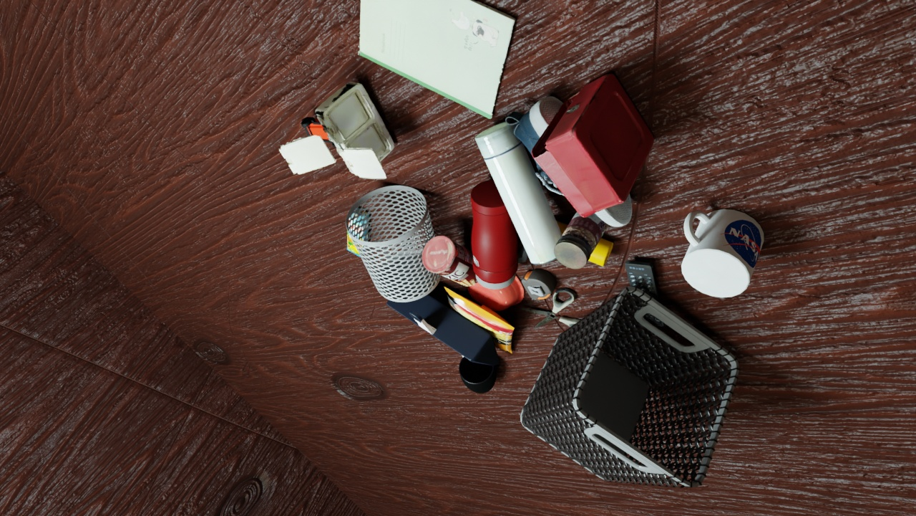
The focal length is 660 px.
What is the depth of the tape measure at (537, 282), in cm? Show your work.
Edge pixels: (521, 283), (557, 283)
Actual size across the line of sight ~ 6.8 cm
Size in pixels = 557 - 521 = 36 px
Distance = focal length * actual size / size in pixels = 660 * 6.8 / 36 = 124.7 cm
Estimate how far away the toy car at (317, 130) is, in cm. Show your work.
Edge pixels: (305, 117), (328, 141)
Actual size across the line of sight ~ 6.2 cm
Size in pixels = sqrt((328 - 305)**2 + (141 - 117)**2) = 33 px
Distance = focal length * actual size / size in pixels = 660 * 6.2 / 33 = 124.0 cm
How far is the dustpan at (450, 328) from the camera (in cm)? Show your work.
Edge pixels: (408, 302), (500, 363)
Actual size across the line of sight ~ 23.3 cm
Size in pixels = sqrt((500 - 408)**2 + (363 - 302)**2) = 110 px
Distance = focal length * actual size / size in pixels = 660 * 23.3 / 110 = 139.8 cm
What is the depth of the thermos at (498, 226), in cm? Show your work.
Edge pixels: (488, 180), (499, 284)
Actual size across the line of sight ~ 18.8 cm
Size in pixels = sqrt((499 - 488)**2 + (284 - 180)**2) = 105 px
Distance = focal length * actual size / size in pixels = 660 * 18.8 / 105 = 118.2 cm
